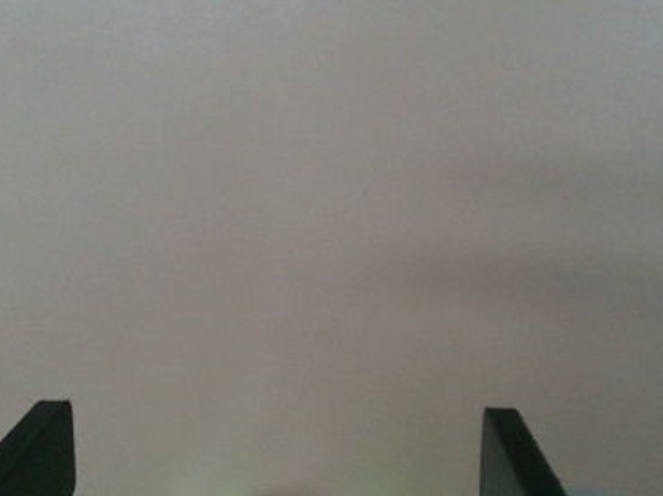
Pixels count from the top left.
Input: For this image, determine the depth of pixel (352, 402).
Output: 0.691 m
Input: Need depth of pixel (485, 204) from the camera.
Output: 0.627 m
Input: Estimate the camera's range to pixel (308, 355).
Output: 0.680 m
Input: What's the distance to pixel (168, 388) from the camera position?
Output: 0.699 m
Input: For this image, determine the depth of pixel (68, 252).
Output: 0.664 m
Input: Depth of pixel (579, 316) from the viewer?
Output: 0.652 m
